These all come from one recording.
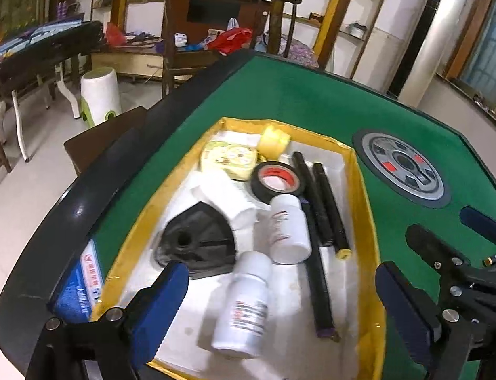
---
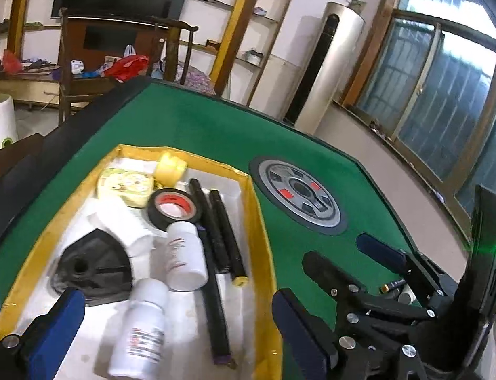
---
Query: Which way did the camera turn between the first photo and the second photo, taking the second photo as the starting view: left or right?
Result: left
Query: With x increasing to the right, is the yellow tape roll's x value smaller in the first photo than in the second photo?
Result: no
